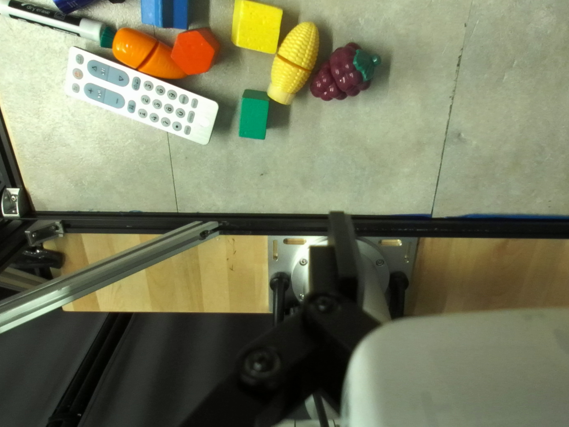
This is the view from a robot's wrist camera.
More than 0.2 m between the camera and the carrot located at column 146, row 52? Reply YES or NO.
YES

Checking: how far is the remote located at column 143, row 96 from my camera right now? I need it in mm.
about 422 mm

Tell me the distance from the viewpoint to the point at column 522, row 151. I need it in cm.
about 46.8 cm

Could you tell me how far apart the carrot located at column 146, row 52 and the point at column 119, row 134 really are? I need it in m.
about 0.108 m

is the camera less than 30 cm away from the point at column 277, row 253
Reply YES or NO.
NO

